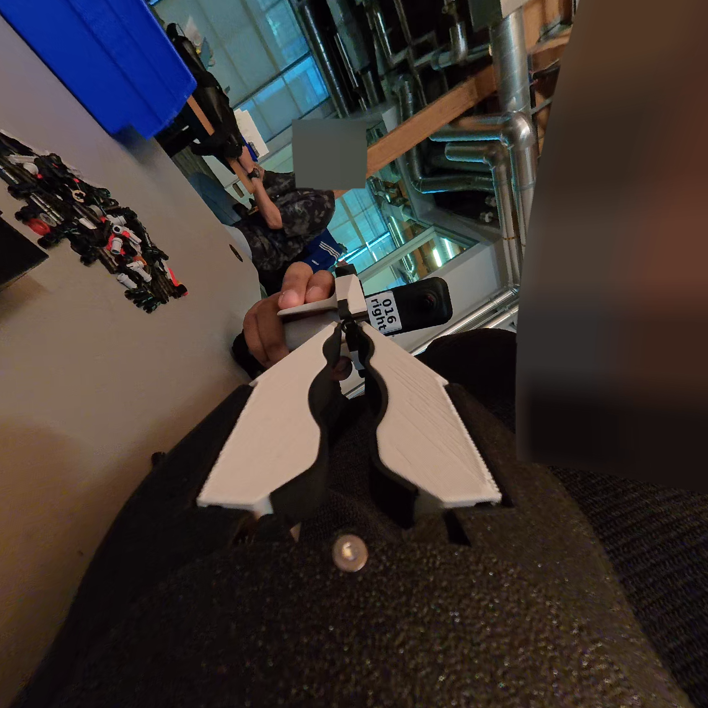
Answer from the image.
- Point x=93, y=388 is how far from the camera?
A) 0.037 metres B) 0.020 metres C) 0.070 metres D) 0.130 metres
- D) 0.130 metres
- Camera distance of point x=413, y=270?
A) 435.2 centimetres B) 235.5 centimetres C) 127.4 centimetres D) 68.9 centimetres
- A) 435.2 centimetres
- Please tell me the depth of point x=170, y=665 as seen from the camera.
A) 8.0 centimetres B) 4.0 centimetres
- B) 4.0 centimetres
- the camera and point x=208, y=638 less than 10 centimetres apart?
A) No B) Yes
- B) Yes
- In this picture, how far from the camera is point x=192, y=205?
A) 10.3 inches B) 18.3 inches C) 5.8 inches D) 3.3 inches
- B) 18.3 inches
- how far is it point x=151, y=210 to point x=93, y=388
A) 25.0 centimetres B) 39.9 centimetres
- A) 25.0 centimetres
